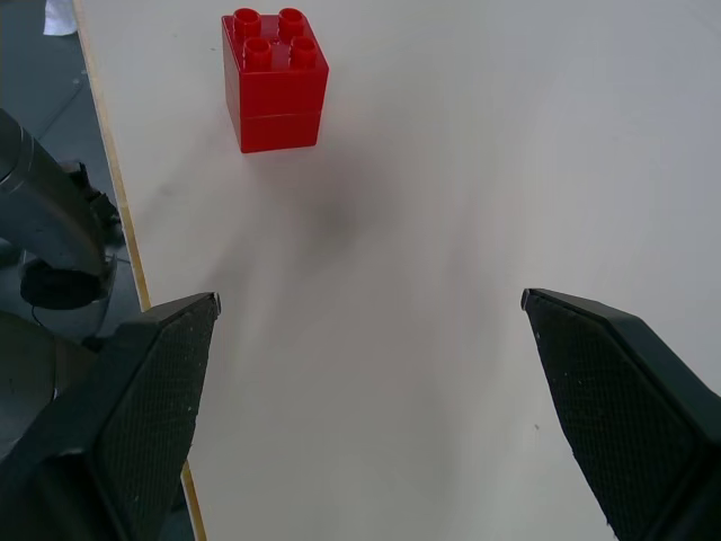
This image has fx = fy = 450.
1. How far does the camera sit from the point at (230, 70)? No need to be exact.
16 cm
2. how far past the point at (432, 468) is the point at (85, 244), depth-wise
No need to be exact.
50 cm
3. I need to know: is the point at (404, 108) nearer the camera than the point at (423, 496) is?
nope
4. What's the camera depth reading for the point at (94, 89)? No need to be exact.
17 cm
